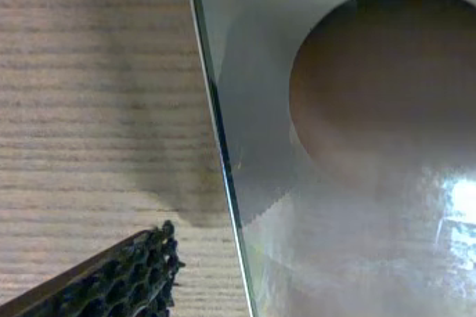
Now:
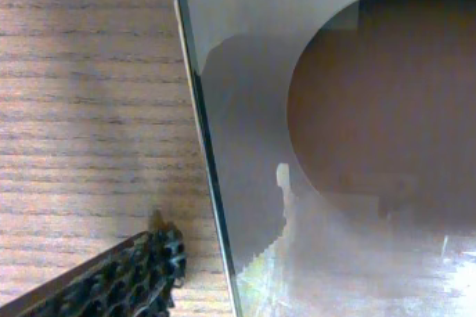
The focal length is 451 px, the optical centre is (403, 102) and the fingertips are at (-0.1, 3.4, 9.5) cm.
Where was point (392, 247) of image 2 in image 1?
[383, 215]
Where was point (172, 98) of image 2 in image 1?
[187, 85]
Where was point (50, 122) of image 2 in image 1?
[78, 108]
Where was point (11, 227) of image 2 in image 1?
[42, 202]
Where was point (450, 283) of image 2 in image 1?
[433, 245]
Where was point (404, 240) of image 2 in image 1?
[394, 208]
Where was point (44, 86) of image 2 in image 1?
[73, 76]
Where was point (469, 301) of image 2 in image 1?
[450, 261]
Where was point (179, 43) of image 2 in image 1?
[194, 36]
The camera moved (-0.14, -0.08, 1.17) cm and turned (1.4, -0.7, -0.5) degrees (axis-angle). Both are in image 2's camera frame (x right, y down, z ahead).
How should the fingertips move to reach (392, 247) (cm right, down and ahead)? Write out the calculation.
In image 1: (383, 215)
Lens distortion: small
Without the rotation = (383, 215) rotated by (-1.4, 0.7, 0.5) degrees = (387, 227)
Shift in y = 227 - 247 = -20 px
Pixels from centre = 227 - 102 = 125 px
Depth = (focal length * move down - pixels from centre * move ahead) / shift = (451 * (-0.08) - 125 * 1.17) / (-20) = (-36.08 - 146.25) / (-20) = -182.33 / (-20) = 9.1 cm
Right of the camera = (x - centre x) * depth / focal length = (392 - 403) * 9.1 / 451 = -0.2 cm
Down from the camera = (y - centre y) * depth / focal length = (247 - 102) * 9.1 / 451 = 2.9 cm
Offset = (right, down, depth) - fingertips = (-0.2, 2.9, 9.1) - (-0.1, 3.4, 9.5) = (-0.1, -0.5, -0.4) cm
Is that point where the fingertips would close? yes
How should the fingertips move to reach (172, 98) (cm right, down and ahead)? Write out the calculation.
In image 1: (187, 85)
Lens distortion: small
Without the rotation = (187, 85) rotated by (-1.4, 0.7, 0.5) degrees = (194, 94)
Shift in x = 194 - 172 = 22 px
Pixels from centre = 194 - 403 = -209 px
Depth = (focal length * move right - pixels from centre * move ahead) / shift = (451 * (-0.14) - (-209) * 1.17) / 22 = (-63.14 - (-244.53)) / 22 = 181.39 / 22 = 8.2 cm
Right of the camera = (x - centre x) * depth / focal length = (172 - 403) * 8.2 / 451 = -4.2 cm
Down from the camera = (y - centre y) * depth / focal length = (98 - 102) * 8.2 / 451 = -0.1 cm
Offset = (right, down, depth) - fingertips = (-4.2, -0.1, 8.2) - (-0.1, 3.4, 9.5) = (-4.1, -3.5, -1.3) cm
Is that point where the fingertips would close? no
